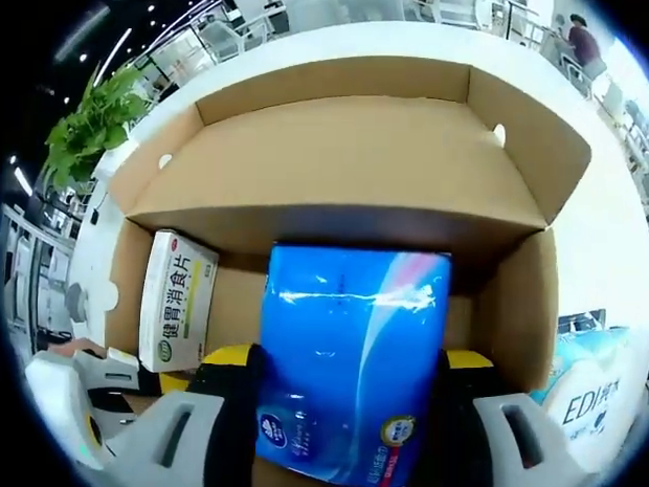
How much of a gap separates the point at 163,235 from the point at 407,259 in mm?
178

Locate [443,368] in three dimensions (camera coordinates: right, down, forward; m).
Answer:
(0.050, 0.053, 0.073)

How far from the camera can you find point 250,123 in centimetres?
17.0

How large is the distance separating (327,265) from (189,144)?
0.687 ft

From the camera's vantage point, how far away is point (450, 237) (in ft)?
0.281

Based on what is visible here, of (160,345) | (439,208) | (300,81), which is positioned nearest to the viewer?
(439,208)

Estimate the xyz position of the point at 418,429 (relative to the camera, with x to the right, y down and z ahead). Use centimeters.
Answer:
(4.2, 8.6, 6.7)

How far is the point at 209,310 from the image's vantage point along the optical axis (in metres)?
0.188

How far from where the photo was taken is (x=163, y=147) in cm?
17.2

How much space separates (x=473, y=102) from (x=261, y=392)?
0.816 ft

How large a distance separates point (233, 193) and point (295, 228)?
0.038 meters

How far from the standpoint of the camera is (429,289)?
0.089 meters

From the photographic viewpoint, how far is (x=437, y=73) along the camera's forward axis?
4.86 inches

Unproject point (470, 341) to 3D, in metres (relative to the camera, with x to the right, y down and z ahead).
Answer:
(0.099, 0.067, 0.116)

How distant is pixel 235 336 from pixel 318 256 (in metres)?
0.125

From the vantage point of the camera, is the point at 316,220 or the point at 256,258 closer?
the point at 316,220

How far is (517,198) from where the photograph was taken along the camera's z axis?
0.067 meters

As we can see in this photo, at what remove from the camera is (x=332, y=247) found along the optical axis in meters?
0.109

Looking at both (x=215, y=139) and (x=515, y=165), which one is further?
(x=215, y=139)

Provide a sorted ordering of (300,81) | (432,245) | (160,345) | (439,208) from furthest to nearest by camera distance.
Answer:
1. (300,81)
2. (160,345)
3. (432,245)
4. (439,208)

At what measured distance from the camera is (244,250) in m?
0.181

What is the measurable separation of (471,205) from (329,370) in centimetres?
9.2

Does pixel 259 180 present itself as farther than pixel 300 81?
No
